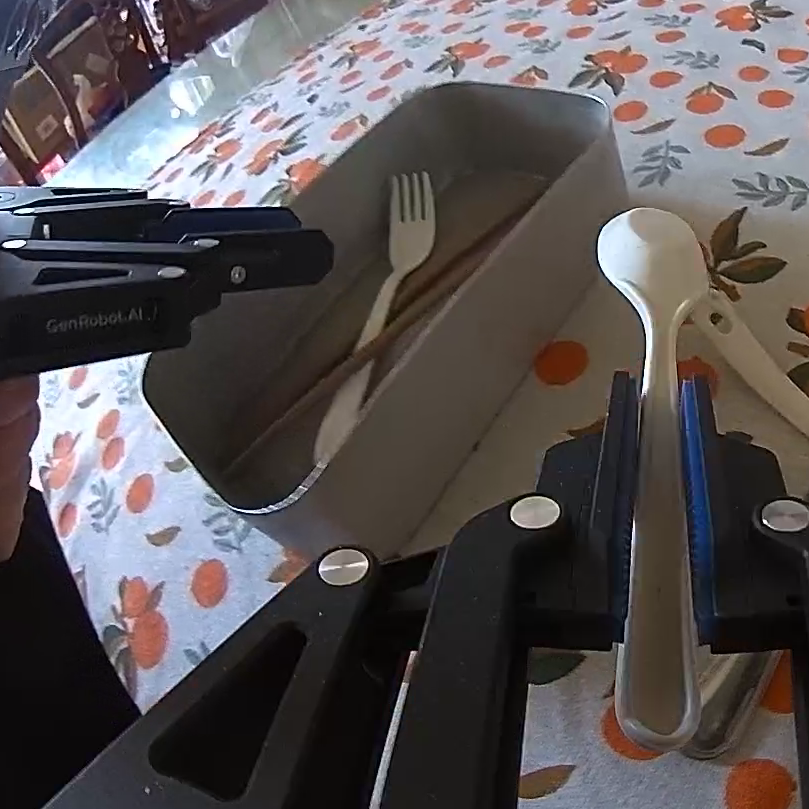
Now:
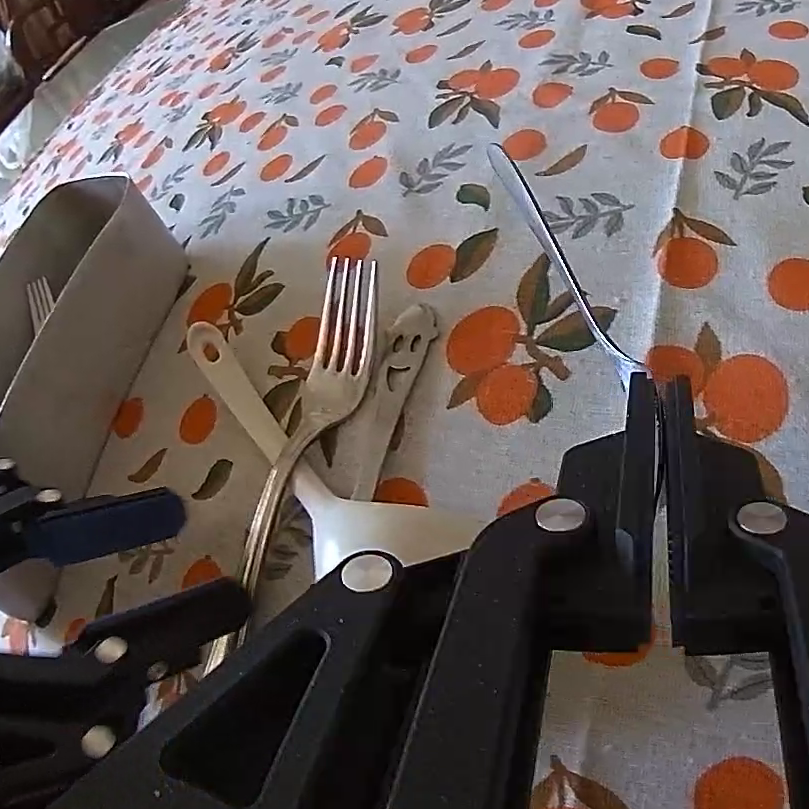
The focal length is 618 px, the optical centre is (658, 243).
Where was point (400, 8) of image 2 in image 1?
[805, 9]
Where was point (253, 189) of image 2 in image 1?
[700, 151]
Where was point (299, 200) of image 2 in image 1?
[774, 178]
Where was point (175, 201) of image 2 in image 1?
hidden
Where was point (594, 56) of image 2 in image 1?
out of view
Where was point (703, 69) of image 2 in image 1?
out of view
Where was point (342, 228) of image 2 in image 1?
out of view
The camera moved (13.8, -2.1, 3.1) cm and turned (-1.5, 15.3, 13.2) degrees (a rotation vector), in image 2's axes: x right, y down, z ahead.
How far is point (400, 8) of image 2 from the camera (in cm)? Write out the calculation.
In image 1: (805, 9)
Lens distortion: too large to triangulate
Depth ≈ 39.4 cm
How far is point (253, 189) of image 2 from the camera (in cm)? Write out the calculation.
In image 1: (700, 151)
Lens distortion: too large to triangulate
Depth ≈ 27.0 cm
